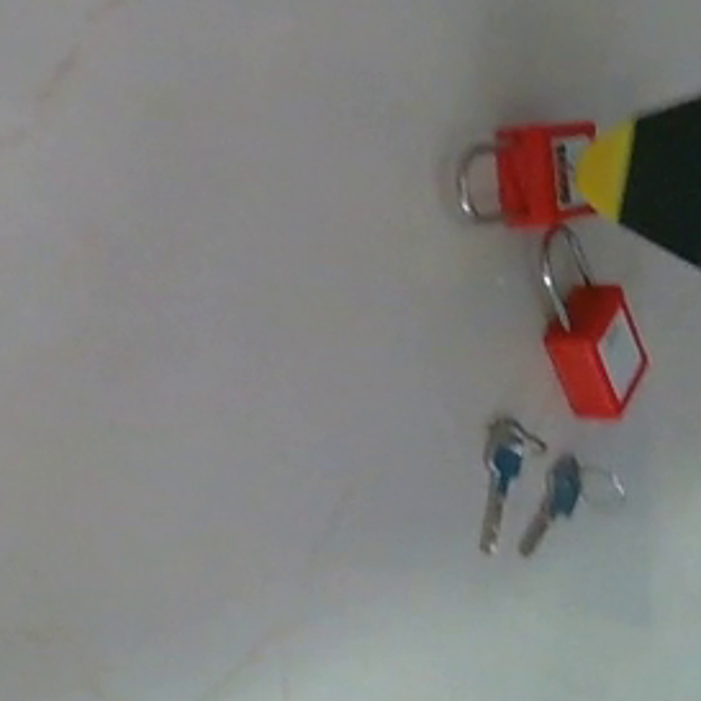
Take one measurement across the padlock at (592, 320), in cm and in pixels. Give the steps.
True size ≈ 3.8 cm
Endpoints: (545, 339), (627, 307)
Apparent size = sqrt((627 - 545)^2 + (339 - 307)^2) = 88 px
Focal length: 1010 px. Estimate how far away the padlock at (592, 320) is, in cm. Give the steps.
Depth = focal length * true size / apparent size = 1010 * 3.8 / 88 = 43.6 cm
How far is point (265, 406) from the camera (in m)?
0.307
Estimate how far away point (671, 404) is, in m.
0.502
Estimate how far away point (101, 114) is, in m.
0.267
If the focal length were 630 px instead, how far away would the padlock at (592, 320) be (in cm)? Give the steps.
Depth = focal length * true size / apparent size = 630 * 3.8 / 88 = 27.2 cm
